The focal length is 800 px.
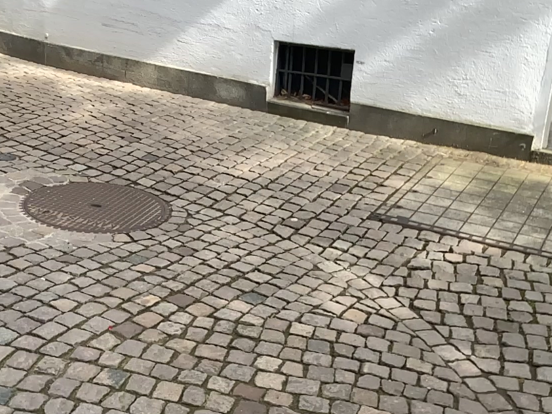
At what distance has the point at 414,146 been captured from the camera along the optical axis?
5009 millimetres

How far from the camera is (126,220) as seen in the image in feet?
12.4

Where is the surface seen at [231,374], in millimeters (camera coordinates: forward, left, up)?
(2590, 145, -547)

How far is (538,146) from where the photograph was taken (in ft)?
16.0

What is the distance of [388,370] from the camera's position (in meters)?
2.71

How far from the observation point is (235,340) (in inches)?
110

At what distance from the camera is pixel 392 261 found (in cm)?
358

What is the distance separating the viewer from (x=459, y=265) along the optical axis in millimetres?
3573

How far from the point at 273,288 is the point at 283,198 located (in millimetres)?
1065

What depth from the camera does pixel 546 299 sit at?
10.8ft

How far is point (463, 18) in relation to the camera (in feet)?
15.9

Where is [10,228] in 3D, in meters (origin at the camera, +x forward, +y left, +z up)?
(3.55, 1.19, -0.10)

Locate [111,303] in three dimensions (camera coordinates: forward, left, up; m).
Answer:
(2.97, 0.62, -0.36)

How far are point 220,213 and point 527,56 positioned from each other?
6.99 feet
